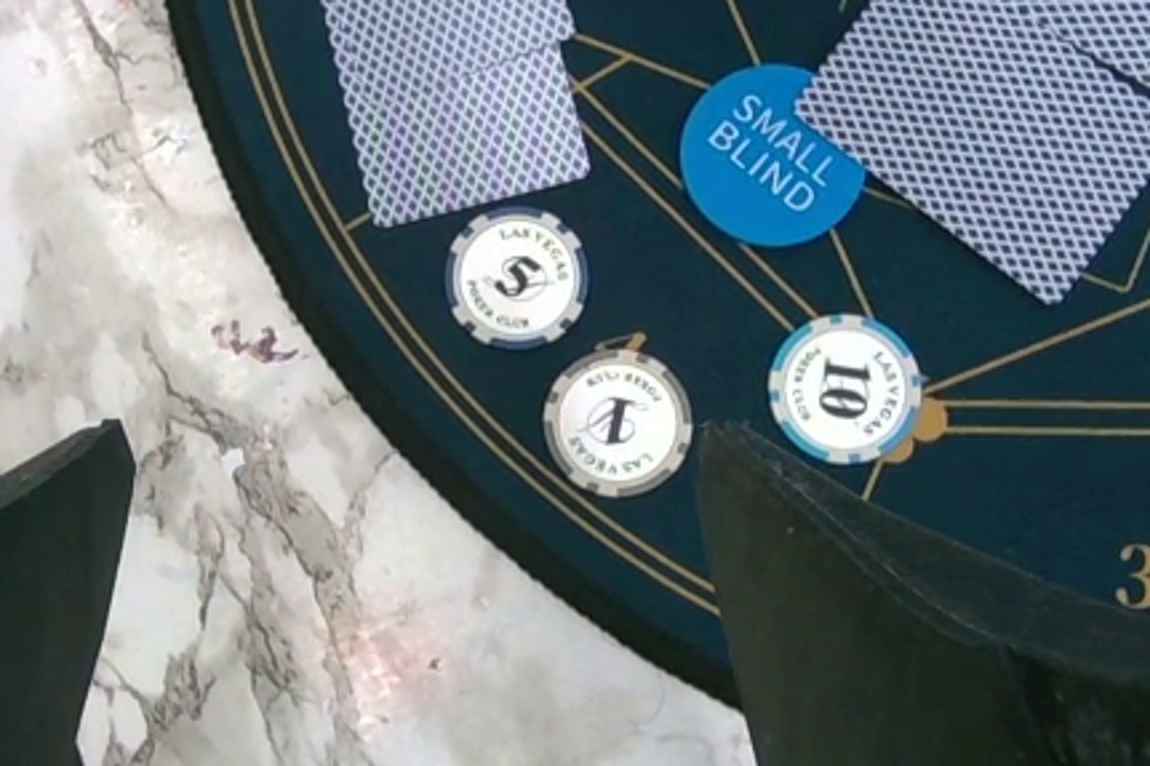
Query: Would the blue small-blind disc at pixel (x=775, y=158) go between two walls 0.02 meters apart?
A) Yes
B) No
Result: B) No
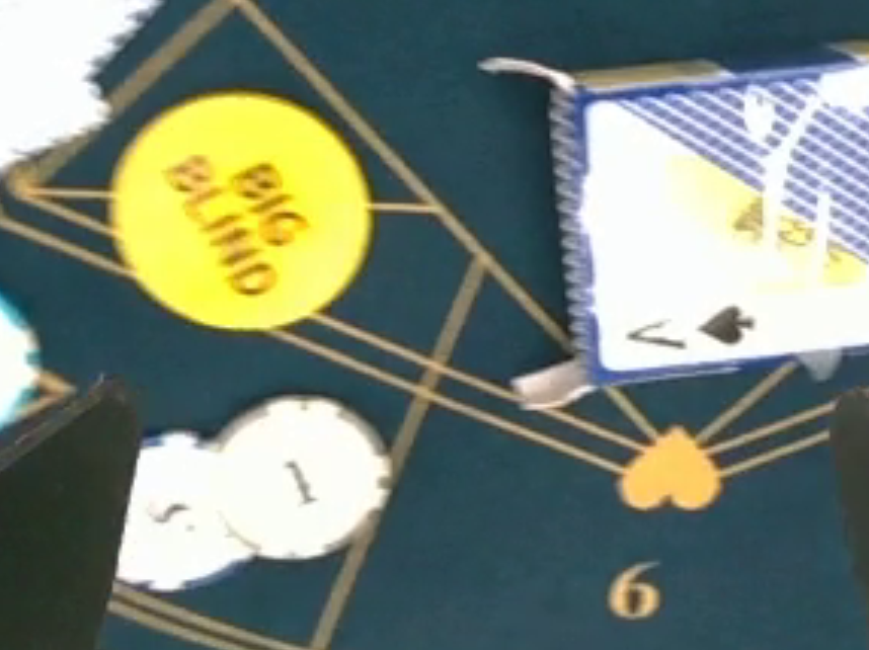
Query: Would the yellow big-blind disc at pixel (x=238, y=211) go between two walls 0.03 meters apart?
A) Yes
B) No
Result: B) No
